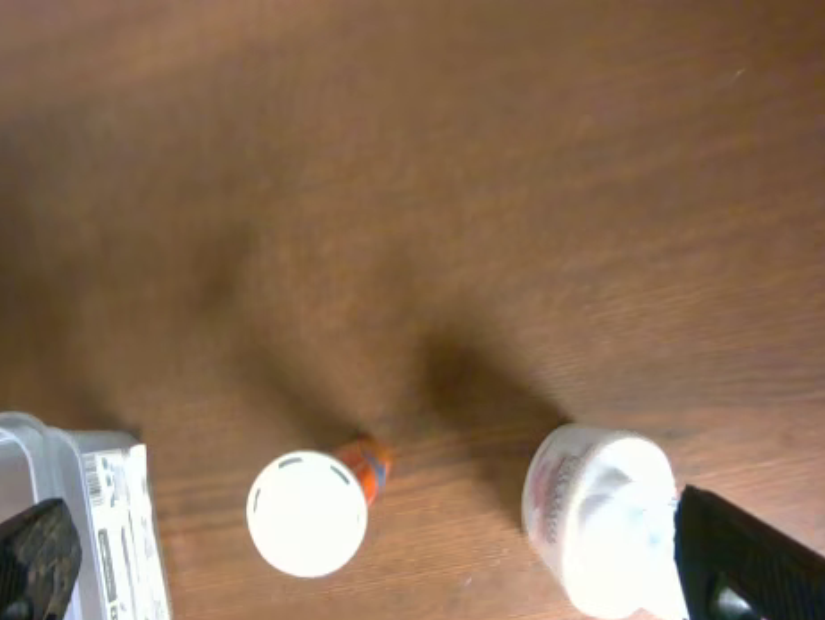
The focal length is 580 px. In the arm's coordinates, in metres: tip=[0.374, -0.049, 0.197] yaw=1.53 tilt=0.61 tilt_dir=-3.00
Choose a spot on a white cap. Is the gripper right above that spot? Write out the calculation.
White cap: pixel (308, 510)
Going straight down, the gripper lands at: (404, 456)
Error right in the picture ≈ -0.021 m
Error up in the picture ≈ -0.007 m
Picture right, in the arm's axes = (cos(yaw), sin(yaw)) = (cos(1.53), sin(1.53)) = (0.041, 0.999)
Picture up, in the arm's axes = (-sin(yaw), cos(yaw)) = (-0.999, 0.041)
Move = error right * picture right + error up * picture up = -0.021 * (0.041, 0.999) + (-0.007) * (-0.999, 0.041) = (0.006, -0.021) m
Goal = tip + move = (0.374, -0.049) + (0.006, -0.021) = (0.380, -0.070) m
Distance to move = sqrt(0.006^2 + (-0.021)^2) = 0.022 m
Lined up (within 0.02 m)? 0.022 >= 0.02, so no
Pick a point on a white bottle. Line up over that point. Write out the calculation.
White bottle: pixel (600, 494)
Going straight down, the gripper lands at: (404, 456)
Error right in the picture ≈ 0.068 m
Error up in the picture ≈ -0.005 m
Picture right, in the arm's axes = (cos(yaw), sin(yaw)) = (cos(1.53), sin(1.53)) = (0.041, 0.999)
Picture up, in the arm's axes = (-sin(yaw), cos(yaw)) = (-0.999, 0.041)
Move = error right * picture right + error up * picture up = 0.068 * (0.041, 0.999) + (-0.005) * (-0.999, 0.041) = (0.008, 0.068) m
Goal = tip + move = (0.374, -0.049) + (0.008, 0.068) = (0.382, 0.019) m
Distance to move = sqrt(0.008^2 + 0.068^2) = 0.068 m
Already lined up (within 0.02 m)? 0.068 >= 0.02, so no
